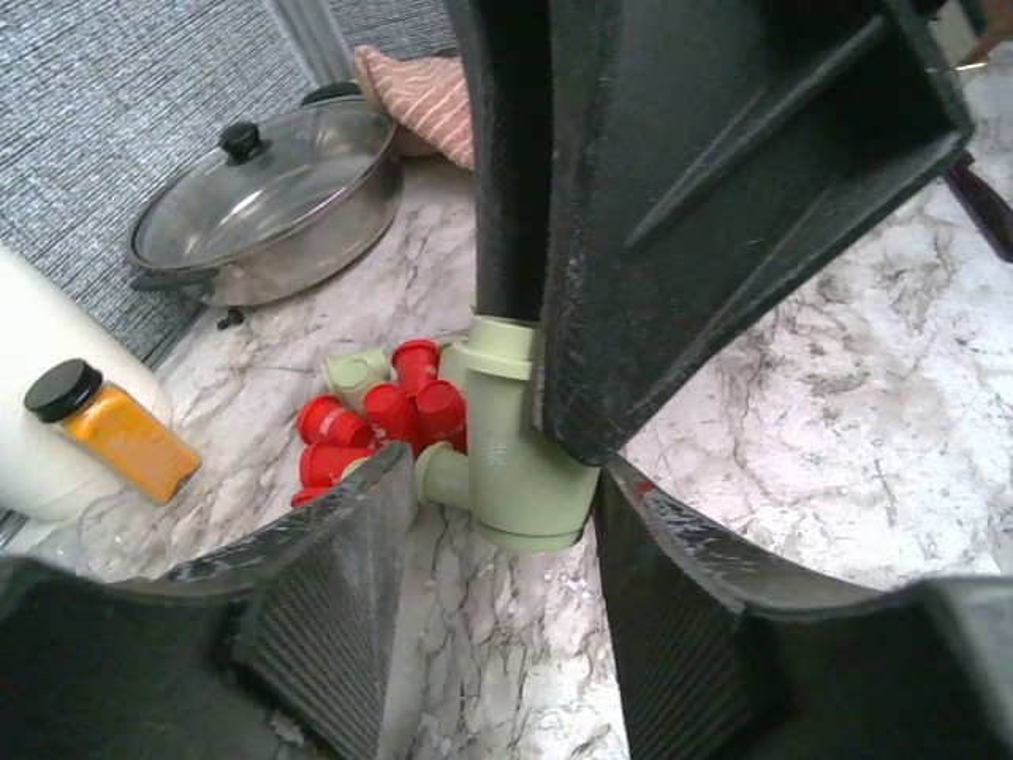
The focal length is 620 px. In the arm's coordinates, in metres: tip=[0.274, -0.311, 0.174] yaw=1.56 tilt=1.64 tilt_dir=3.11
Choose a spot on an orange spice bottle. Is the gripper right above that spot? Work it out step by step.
Orange spice bottle: at (72, 396)
Going straight down, the gripper lands at: (610, 686)
Error right in the image ≈ -0.290 m
Error up in the image ≈ 0.158 m
Image right, in the arm's axes = (cos(yaw), sin(yaw)) = (cos(1.56), sin(1.56)) = (0.011, 1.000)
Image up, in the arm's axes = (-sin(yaw), cos(yaw)) = (-1.000, 0.011)
Move = error right × image right + error up × image up = -0.290 × (0.011, 1.000) + 0.158 × (-1.000, 0.011) = (-0.161, -0.288) m
New position = tip + move = (0.274, -0.311) + (-0.161, -0.288) = (0.113, -0.599) m
Distance to move = √((-0.161)² + (-0.288)²) = 0.330 m
Lined up (within 0.02 m)? 0.330 ≥ 0.02, so no
